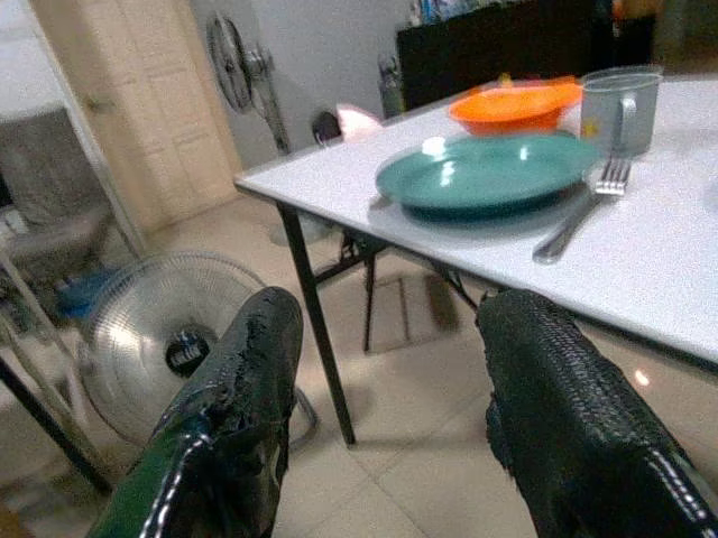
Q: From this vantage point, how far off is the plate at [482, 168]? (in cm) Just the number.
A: 52.9
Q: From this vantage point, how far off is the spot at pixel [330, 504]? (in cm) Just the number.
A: 95.2
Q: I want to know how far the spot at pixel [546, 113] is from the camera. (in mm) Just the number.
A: 543
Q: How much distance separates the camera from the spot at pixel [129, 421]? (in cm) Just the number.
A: 89.2
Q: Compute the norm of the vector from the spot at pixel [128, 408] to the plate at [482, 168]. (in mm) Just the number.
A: 810
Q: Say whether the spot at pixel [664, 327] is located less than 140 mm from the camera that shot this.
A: no
